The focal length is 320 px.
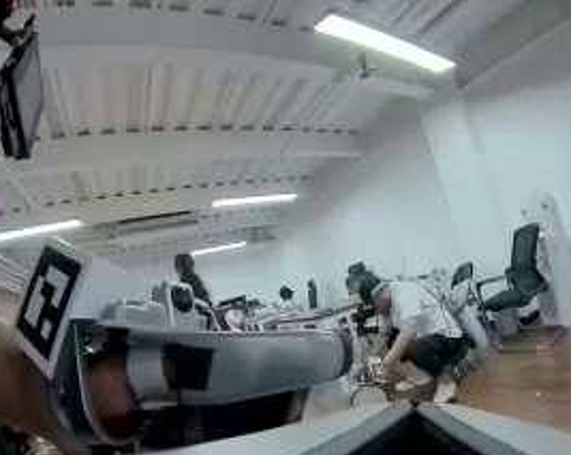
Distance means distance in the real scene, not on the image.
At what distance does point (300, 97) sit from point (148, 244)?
3.209 meters

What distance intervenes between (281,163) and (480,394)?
3.905m

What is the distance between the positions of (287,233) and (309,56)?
11.529 feet

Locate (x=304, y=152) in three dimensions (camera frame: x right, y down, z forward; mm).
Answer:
(205, -897, 3964)

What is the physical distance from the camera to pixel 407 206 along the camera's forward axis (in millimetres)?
3606

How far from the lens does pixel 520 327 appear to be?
2188mm

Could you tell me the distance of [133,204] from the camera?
451.6 centimetres

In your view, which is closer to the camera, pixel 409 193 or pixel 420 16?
pixel 420 16

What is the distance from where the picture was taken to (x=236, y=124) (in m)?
3.631

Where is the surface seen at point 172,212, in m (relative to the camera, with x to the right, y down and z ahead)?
(-1.607, -0.214, 4.872)

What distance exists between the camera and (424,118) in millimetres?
3046

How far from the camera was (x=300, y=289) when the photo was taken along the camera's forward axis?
17.446ft

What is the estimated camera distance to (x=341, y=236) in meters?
4.849

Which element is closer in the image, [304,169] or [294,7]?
[294,7]

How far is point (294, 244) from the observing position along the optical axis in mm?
5473

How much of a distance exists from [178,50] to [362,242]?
3.274 metres

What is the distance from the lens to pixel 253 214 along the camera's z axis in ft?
16.217

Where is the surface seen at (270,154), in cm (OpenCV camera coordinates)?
(-18.6, -81.7, 380.7)

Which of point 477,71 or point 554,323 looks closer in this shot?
point 554,323

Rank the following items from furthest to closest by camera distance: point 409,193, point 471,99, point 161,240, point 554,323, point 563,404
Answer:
point 161,240
point 409,193
point 471,99
point 554,323
point 563,404

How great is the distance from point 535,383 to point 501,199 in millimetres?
1770

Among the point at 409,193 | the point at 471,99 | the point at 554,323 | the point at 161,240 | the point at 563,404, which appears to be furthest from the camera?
the point at 161,240

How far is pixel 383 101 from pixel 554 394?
11.242ft
